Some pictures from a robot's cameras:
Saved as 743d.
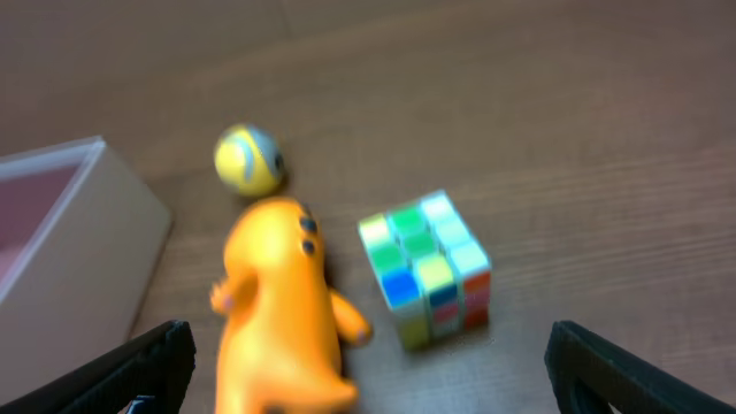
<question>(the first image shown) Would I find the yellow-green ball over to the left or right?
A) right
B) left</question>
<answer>B</answer>
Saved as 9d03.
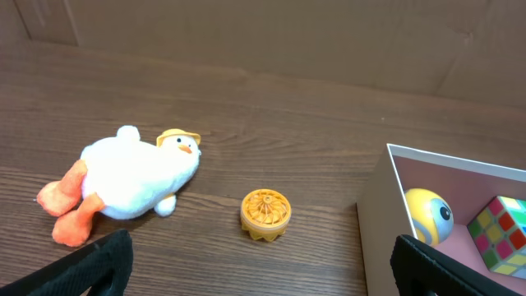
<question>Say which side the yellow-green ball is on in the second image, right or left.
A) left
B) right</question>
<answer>B</answer>
